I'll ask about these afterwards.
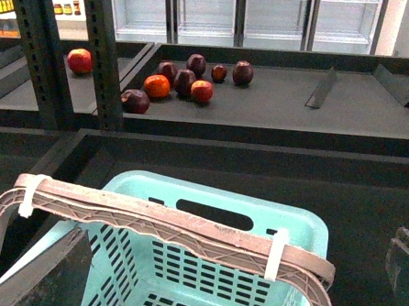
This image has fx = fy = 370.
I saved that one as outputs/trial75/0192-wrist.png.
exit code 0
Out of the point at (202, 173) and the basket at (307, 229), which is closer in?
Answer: Looking at the point at (202, 173) and the basket at (307, 229), what sits nearer the lens is the basket at (307, 229).
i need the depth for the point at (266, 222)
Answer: The z-distance from the camera to the point at (266, 222) is 457 millimeters.
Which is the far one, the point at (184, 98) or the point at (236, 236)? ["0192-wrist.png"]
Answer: Between the point at (184, 98) and the point at (236, 236), the greater distance from the camera belongs to the point at (184, 98).
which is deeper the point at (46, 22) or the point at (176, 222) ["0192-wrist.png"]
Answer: Of the pair the point at (46, 22) and the point at (176, 222), the one farther out is the point at (46, 22).
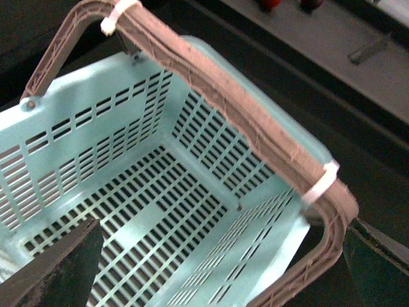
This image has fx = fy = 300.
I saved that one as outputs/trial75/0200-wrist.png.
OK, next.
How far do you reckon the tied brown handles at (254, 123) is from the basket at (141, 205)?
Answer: The vector from the tied brown handles at (254, 123) to the basket at (141, 205) has a length of 315 millimeters.
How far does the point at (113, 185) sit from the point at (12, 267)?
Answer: The straight-line distance between the point at (12, 267) and the point at (113, 185) is 184 millimeters.
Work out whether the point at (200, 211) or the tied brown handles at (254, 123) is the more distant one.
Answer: For the point at (200, 211) versus the tied brown handles at (254, 123), the deeper object is the point at (200, 211).
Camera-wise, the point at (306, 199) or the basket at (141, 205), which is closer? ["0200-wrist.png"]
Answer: The nearer to the camera, of the point at (306, 199) and the basket at (141, 205), is the point at (306, 199).
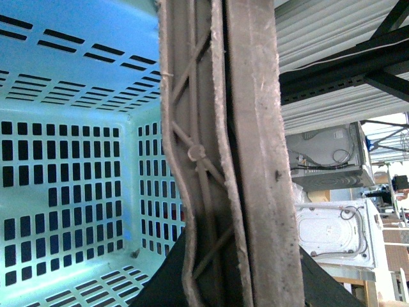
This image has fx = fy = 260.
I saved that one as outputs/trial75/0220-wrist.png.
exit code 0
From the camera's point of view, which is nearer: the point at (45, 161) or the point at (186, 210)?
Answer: Out of the point at (45, 161) and the point at (186, 210), closest to the camera is the point at (186, 210).
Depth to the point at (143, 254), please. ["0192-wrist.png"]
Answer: From the look of it, the point at (143, 254) is 552 millimeters from the camera.
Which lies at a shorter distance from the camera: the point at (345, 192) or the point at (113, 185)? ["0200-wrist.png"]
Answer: Between the point at (113, 185) and the point at (345, 192), the nearer to the camera turns out to be the point at (345, 192).
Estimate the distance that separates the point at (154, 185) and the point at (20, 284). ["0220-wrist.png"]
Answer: A string stretched from the point at (154, 185) to the point at (20, 284) would measure 172 millimeters.
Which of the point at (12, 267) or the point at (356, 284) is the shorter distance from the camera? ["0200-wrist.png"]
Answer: The point at (12, 267) and the point at (356, 284) differ in depth, and the closer of them is the point at (356, 284).
